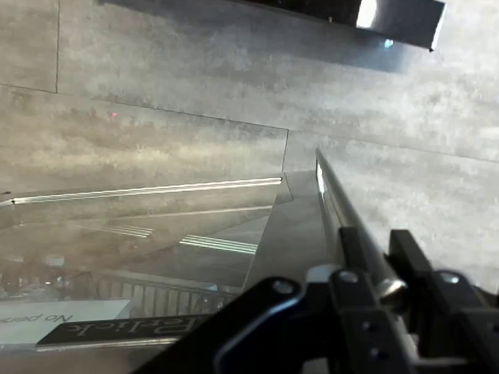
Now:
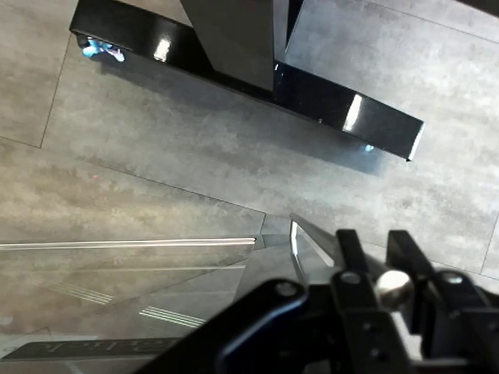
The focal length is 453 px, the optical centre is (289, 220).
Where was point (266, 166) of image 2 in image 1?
[283, 79]
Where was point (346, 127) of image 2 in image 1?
[361, 23]
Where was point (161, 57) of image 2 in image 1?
out of view
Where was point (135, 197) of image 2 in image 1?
[156, 130]
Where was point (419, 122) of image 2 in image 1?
[441, 5]
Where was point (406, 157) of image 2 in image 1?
[428, 47]
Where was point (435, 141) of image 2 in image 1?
[461, 24]
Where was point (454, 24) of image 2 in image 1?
out of view
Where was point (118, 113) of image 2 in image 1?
[124, 44]
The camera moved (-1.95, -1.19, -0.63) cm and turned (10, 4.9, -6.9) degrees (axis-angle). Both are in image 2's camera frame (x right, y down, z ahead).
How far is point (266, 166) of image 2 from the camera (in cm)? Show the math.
In image 1: (283, 79)
Lens distortion: small
Without the rotation = (283, 79) rotated by (-10, -4.9, 6.9) degrees = (257, 160)
Shift in x = 257 - 266 = -9 px, too small to triangulate
Depth by eye: about 90.5 cm
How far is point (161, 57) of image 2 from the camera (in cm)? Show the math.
In image 1: out of view, so can't triangulate
Depth by eye: about 73.7 cm
